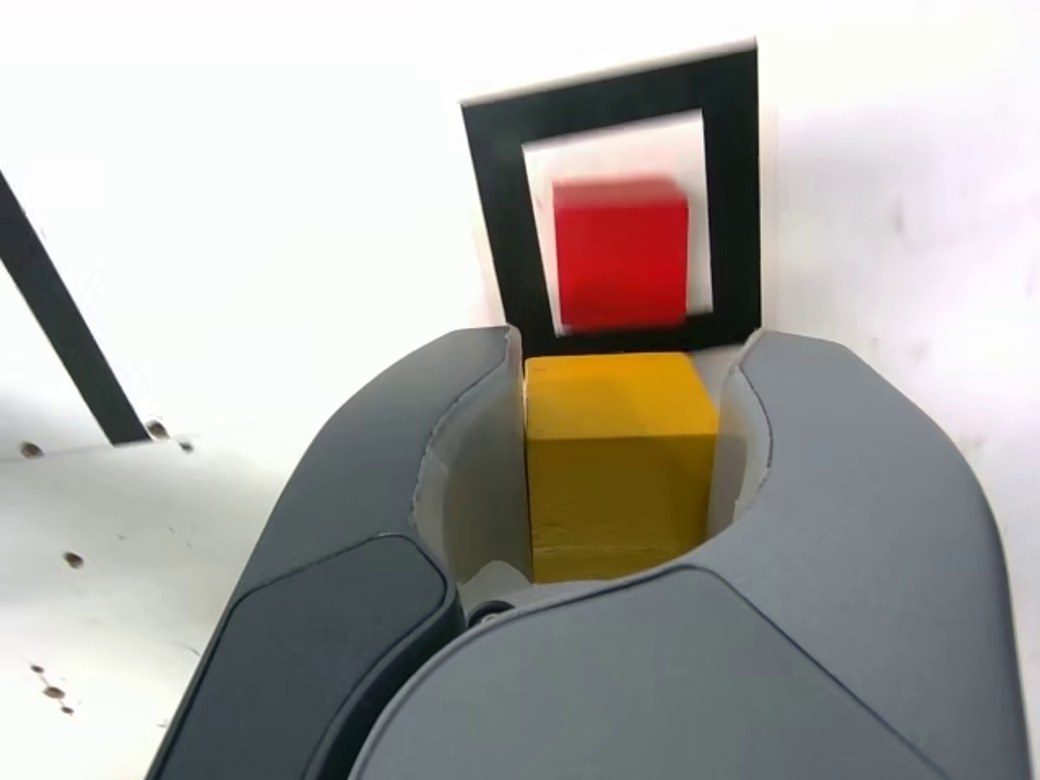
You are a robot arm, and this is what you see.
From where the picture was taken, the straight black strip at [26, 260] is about 25 cm away.
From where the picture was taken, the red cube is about 19 cm away.
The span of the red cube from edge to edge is 4 cm.
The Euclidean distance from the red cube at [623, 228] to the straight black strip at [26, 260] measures 23 cm.
